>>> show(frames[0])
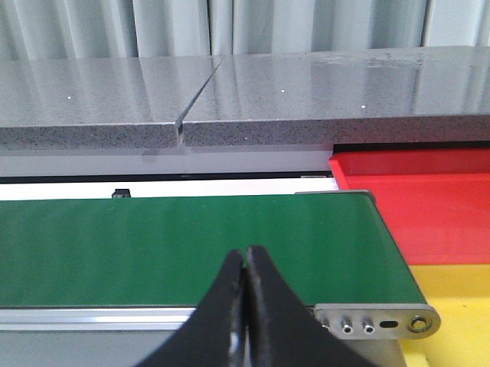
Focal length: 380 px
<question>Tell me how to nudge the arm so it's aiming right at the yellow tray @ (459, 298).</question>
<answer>Right: 0.187 meters; down: 0.149 meters.</answer>
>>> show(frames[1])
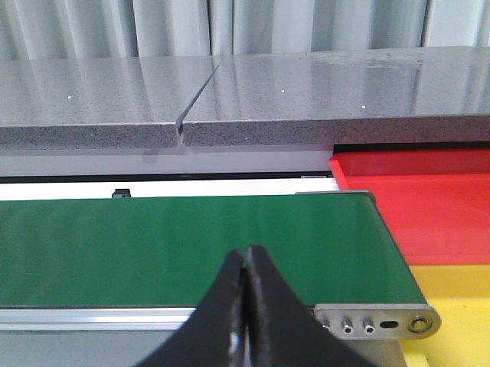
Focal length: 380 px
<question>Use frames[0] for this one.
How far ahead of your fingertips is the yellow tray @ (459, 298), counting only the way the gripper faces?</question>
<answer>About 0.179 meters.</answer>
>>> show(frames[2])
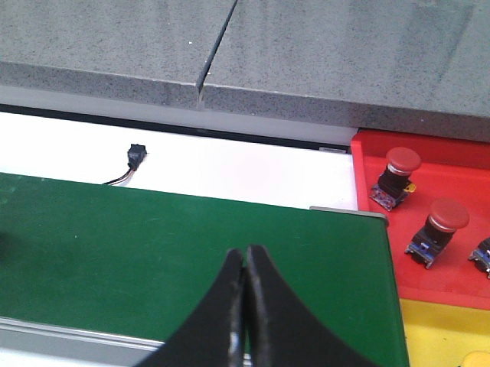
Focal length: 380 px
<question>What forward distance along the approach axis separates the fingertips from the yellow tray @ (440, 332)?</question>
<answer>About 0.194 meters.</answer>
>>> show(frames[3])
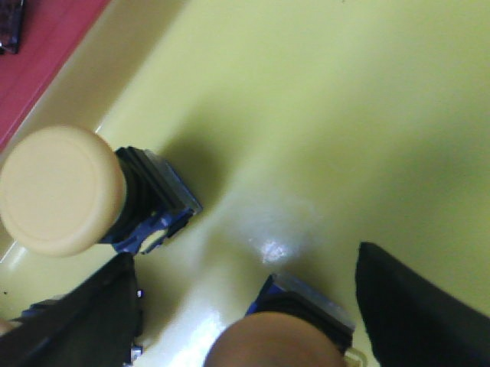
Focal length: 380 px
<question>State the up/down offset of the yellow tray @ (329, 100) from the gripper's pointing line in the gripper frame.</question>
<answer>Up: 0.042 meters.</answer>
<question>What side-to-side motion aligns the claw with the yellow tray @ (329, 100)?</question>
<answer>Right: 0.036 meters.</answer>
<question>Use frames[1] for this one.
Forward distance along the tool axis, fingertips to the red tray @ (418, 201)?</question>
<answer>About 0.351 meters.</answer>
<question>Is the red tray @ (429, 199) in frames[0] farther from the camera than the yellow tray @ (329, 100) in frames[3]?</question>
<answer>Yep.</answer>
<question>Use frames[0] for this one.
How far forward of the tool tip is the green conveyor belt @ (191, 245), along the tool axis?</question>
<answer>About 0.178 meters.</answer>
